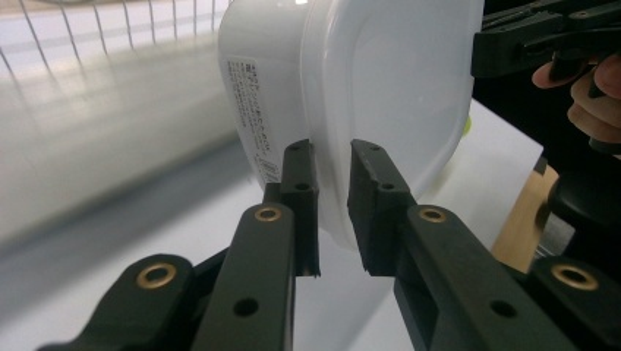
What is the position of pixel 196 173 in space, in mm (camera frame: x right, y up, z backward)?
(-96, 2, -268)

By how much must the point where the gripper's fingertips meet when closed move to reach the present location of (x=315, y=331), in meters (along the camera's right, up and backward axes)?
(-0.007, -0.103, -0.103)

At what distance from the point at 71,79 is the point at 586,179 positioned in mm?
552

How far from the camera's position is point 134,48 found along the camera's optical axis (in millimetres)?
326

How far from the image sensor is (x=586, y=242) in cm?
34.1

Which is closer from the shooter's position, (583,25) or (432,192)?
(583,25)

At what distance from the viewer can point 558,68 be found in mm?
192

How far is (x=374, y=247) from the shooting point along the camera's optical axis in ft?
0.278

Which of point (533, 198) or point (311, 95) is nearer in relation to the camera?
point (311, 95)

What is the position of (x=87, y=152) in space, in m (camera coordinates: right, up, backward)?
(-0.166, 0.017, -0.234)

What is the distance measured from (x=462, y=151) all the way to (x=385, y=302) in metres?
0.240

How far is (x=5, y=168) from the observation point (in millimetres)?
211

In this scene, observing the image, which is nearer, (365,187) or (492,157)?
(365,187)

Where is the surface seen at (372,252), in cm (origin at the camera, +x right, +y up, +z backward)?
(1.7, -2.1, -8.6)

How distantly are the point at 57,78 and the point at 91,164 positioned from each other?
106mm

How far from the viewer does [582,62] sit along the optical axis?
0.188 metres

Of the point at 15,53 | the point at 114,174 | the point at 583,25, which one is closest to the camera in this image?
the point at 583,25

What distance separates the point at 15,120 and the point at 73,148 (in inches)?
1.94

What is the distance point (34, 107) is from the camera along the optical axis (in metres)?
0.247

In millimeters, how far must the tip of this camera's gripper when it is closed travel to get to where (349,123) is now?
21

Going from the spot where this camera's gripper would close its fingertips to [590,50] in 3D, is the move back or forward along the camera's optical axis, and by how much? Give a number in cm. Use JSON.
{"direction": "forward", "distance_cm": 5.7}

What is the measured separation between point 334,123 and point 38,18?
0.407 metres

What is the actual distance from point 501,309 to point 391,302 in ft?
0.693

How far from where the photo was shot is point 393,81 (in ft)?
0.495

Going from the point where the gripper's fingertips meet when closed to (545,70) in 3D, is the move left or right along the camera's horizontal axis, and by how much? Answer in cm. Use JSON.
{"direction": "right", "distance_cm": 14.1}

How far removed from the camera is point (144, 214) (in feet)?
0.764

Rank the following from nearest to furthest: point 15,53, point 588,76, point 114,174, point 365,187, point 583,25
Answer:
1. point 365,187
2. point 583,25
3. point 588,76
4. point 114,174
5. point 15,53
